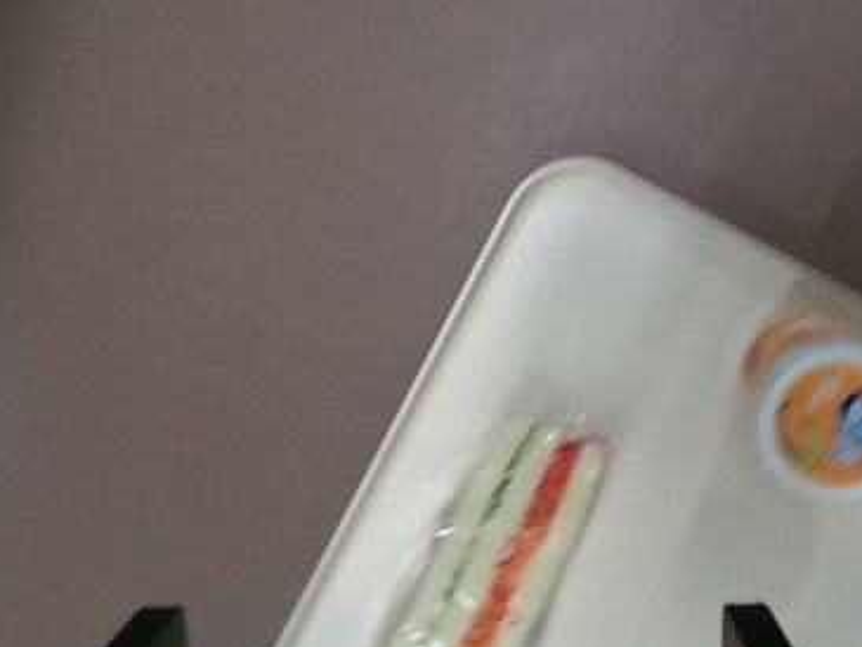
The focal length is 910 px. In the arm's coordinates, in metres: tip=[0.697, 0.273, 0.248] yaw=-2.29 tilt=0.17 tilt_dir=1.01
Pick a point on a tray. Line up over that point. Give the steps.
Tray: at (612, 305)
Where the gripper would land: (599, 334)
Error right in the image ≈ 0.006 m
Error up in the image ≈ 0.013 m
Image right, in the arm's axes = (cos(yaw), sin(yaw)) = (cos(-2.29), sin(-2.29)) = (-0.659, -0.752)
Image up, in the arm's axes = (-sin(yaw), cos(yaw)) = (0.752, -0.659)
Move = error right * image right + error up * image up = 0.006 * (-0.659, -0.752) + 0.013 * (0.752, -0.659) = (0.006, -0.013) m
Target = tip + move = (0.697, 0.273) + (0.006, -0.013) = (0.703, 0.260) m
Length of the move = sqrt(0.006^2 + (-0.013)^2) = 0.014 m
Lined up already (within 0.02 m)? 0.014 < 0.02, so yes
